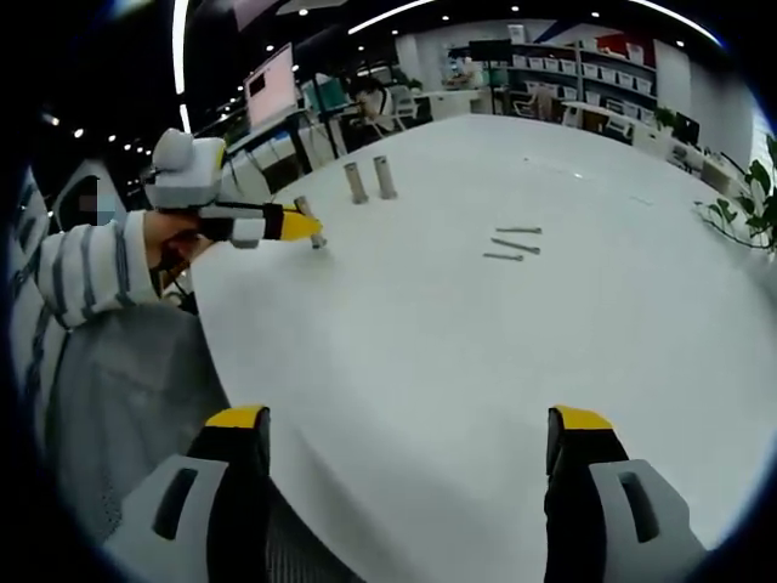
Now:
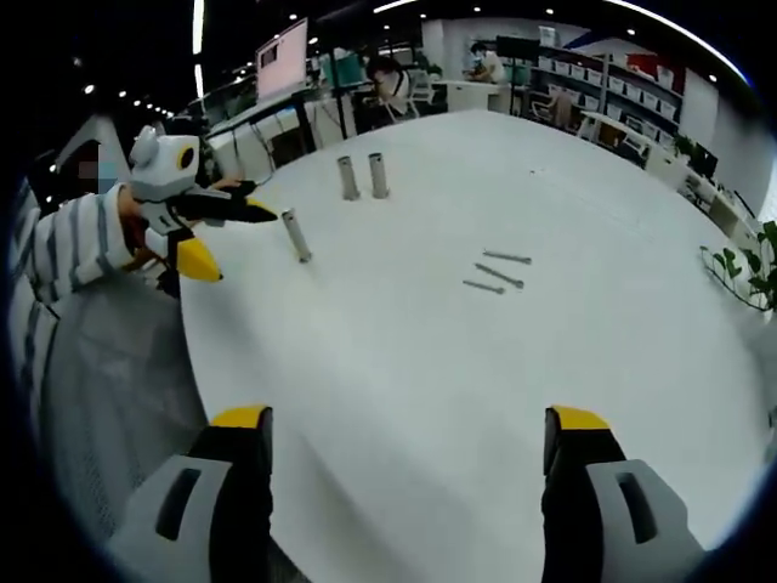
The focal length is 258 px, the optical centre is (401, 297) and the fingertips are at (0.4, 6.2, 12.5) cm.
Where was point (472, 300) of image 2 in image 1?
[493, 269]
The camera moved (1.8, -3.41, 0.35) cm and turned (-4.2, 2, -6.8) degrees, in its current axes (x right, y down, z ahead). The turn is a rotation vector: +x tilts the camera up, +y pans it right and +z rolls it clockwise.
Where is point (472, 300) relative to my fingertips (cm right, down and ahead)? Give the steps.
In image 1: (493, 269)
Lens distortion: small
Corrected for the turn = (493, 269) rotated by (4.2, -2, 6.8) degrees = (488, 261)
Shift in y = 261 - 300 = -39 px
Pixels from centre = 261 - 297 = -36 px
Depth = (focal length · move down - pixels from centre · move ahead) / shift = (258 · (-3.41) - (-36) · 0.35) / (-39) = (-879.78 - (-12.6)) / (-39) = -867.18 / (-39) = 22.2 cm
Right of the camera ≈ 6.3 cm
Down from the camera ≈ 0.3 cm
From the fingertips = (right, down, depth) - fingertips = (6.3, 0.3, 22.2) - (0.4, 6.2, 12.5) = (5.9, -5.9, 9.7) cm
Is that point where the fingertips would close? no
